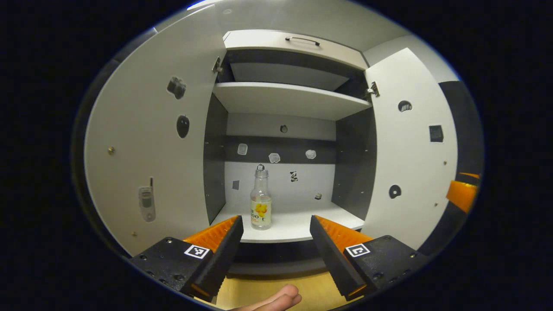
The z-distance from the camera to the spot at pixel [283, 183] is 571 mm.
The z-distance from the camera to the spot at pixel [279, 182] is 570 mm.
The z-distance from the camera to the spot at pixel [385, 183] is 279 mm.
